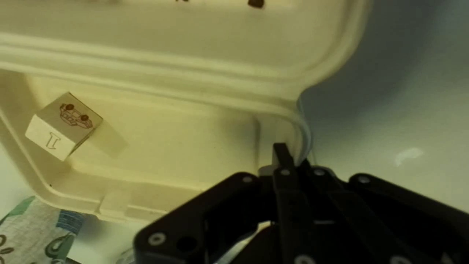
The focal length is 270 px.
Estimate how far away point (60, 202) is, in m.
0.22
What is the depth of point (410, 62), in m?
0.17
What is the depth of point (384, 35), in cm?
16.5
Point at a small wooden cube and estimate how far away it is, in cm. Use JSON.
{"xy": [63, 126], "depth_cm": 18.6}
